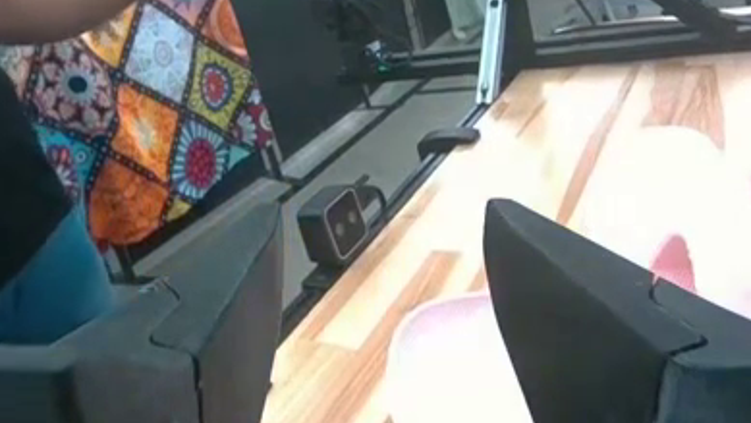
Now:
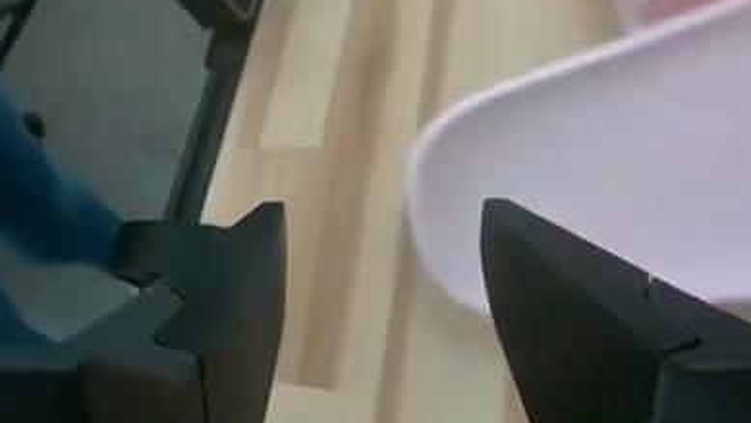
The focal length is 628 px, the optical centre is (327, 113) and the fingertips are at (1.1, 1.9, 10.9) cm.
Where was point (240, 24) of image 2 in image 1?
[336, 264]
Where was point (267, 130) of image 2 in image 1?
[325, 331]
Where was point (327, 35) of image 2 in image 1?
[391, 286]
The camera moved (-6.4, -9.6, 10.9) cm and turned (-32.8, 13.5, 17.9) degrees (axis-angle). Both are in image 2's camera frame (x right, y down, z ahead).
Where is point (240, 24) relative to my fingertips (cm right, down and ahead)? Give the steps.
Match in image 1: (336, 264)
Lens distortion: small
Corrected for the turn = (336, 264) rotated by (32.8, -13.5, -17.9) degrees = (171, -89)
Disparity in y = -89 − 24 = -113 px
Pixels from centre = -89 − 113 = -202 px
Depth = (focal length × move down − pixels from centre × move ahead) / disparity = (628 × (-9.6) − (-202) × 10.9) / (-113) = (-6028.8 − (-2201.8)) / (-113) = -3827 / (-113) = 33.9 cm
Right of the camera = (x − centre x) × depth / focal length = (240 − 327) × 33.9 / 628 = -4.7 cm
Down from the camera = (y − centre y) × depth / focal length = (24 − 113) × 33.9 / 628 = -4.8 cm
From the fingertips = (right, down, depth) − fingertips = (-4.7, -4.8, 33.9) − (1.1, 1.9, 10.9) = (-5.8, -6.7, 23.0) cm
Would the fingertips close on that exact spot? no
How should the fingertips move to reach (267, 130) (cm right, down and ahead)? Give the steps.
Match in image 1: (325, 331)
Lens distortion: small
Corrected for the turn = (325, 331) rotated by (32.8, -13.5, -17.9) degrees = (185, -21)
Disparity in y = -21 − 130 = -151 px
Pixels from centre = -21 − 113 = -134 px
Depth = (focal length × move down − pixels from centre × move ahead) / disparity = (628 × (-9.6) − (-134) × 10.9) / (-151) = (-6028.8 − (-1460.6)) / (-151) = -4568.2 / (-151) = 30.3 cm
Right of the camera = (x − centre x) × depth / focal length = (267 − 327) × 30.3 / 628 = -2.9 cm
Down from the camera = (y − centre y) × depth / focal length = (130 − 113) × 30.3 / 628 = 0.8 cm
From the fingertips = (right, down, depth) − fingertips = (-2.9, 0.8, 30.3) − (1.1, 1.9, 10.9) = (-4.0, -1.1, 19.4) cm
Would the fingertips close on that exact spot? no
